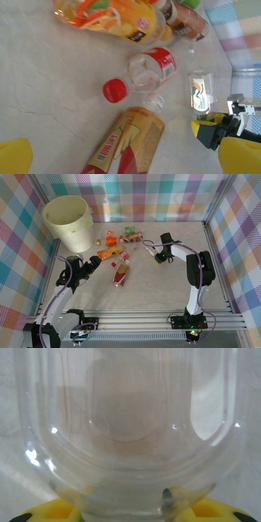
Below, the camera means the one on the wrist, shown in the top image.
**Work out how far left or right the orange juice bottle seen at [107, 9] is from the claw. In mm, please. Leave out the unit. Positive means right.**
-17

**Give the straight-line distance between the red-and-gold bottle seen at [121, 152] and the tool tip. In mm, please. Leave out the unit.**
142

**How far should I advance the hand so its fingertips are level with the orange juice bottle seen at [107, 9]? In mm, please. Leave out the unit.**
146

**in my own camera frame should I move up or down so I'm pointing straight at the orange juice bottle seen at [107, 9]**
up

